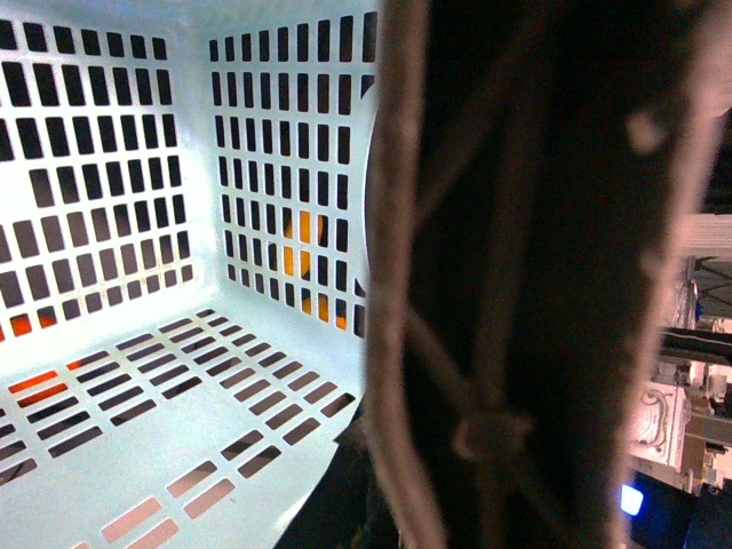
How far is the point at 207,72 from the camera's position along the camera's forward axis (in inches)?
11.23

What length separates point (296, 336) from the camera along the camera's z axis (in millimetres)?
311

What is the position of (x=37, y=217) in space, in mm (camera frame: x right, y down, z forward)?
(-184, -35, 253)

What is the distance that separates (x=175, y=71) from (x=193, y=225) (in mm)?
102

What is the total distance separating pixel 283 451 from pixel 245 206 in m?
0.160

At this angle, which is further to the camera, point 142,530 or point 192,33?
point 192,33

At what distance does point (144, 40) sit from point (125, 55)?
1.5cm

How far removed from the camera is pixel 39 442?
0.231 meters

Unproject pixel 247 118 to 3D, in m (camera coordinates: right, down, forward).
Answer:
(-0.073, -0.100, 0.281)

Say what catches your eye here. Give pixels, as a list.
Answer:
- blurred handle (515, 286)

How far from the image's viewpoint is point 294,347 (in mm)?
307

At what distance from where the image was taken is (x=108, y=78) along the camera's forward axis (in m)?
0.258

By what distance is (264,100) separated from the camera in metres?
0.270

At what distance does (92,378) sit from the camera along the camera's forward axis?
272mm

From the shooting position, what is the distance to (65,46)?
237 millimetres

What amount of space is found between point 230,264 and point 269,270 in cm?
4.0
